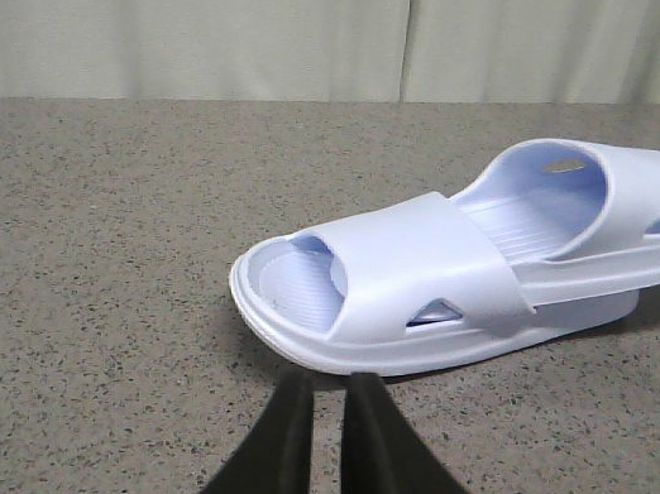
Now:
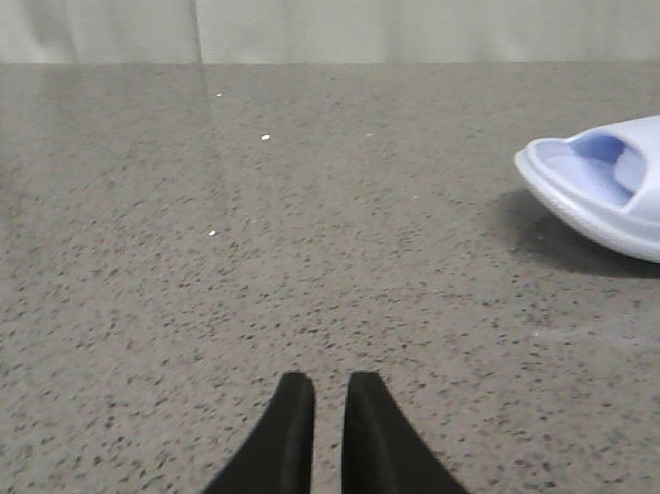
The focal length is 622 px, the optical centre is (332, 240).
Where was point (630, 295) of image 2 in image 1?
[336, 412]
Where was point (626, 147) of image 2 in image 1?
[335, 255]
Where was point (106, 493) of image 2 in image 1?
out of view
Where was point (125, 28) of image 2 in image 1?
out of view
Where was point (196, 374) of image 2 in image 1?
out of view
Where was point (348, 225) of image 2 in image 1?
[50, 350]
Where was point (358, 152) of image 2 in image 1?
[77, 234]
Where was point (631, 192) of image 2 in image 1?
[341, 300]
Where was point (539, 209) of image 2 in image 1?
hidden
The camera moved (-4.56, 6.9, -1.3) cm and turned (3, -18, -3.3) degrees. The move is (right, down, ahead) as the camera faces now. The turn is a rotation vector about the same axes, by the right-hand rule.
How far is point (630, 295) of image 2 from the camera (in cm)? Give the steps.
Match in image 1: (336, 412)
Lens distortion: small
Without the rotation = (336, 412) rotated by (-3, 18, 3.3) degrees = (528, 464)
Shift in y = 464 - 295 = 169 px
Pixels from centre = 464 - 240 = 224 px
Depth = (focal length · move down - pixels from centre · move ahead) / shift = (622 · 6.9 - 224 · (-1.3)) / 169 = (4291.8 - (-291.2)) / 169 = 4583 / 169 = 27.1 cm
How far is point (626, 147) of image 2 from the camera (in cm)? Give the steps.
Match in image 1: (335, 255)
Lens distortion: small
Without the rotation = (335, 255) rotated by (-3, 18, 3.3) degrees = (536, 296)
Shift in y = 296 - 147 = 149 px
Pixels from centre = 296 - 240 = 56 px
Depth = (focal length · move down - pixels from centre · move ahead) / shift = (622 · 6.9 - 56 · (-1.3)) / 149 = (4291.8 - (-72.8)) / 149 = 4364.6 / 149 = 29.3 cm
